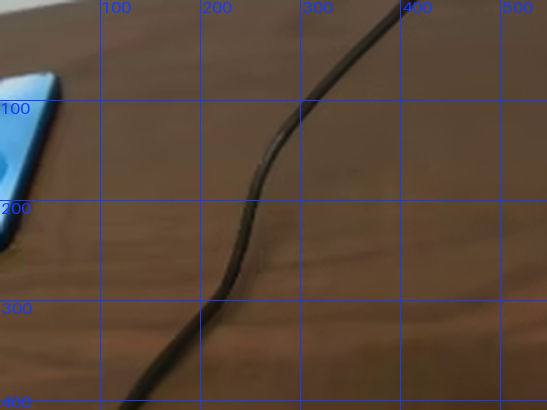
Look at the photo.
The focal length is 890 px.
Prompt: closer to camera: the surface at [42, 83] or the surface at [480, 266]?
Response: surface at [480, 266]

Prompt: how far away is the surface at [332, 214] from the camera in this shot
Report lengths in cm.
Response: 38.2

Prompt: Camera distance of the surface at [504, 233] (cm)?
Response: 36.1

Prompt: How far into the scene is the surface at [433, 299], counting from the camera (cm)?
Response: 33.8

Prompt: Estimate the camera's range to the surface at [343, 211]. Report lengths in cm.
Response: 38.3

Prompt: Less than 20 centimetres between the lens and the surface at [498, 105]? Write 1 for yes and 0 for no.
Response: 0

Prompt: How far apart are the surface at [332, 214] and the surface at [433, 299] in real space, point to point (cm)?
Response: 6.2

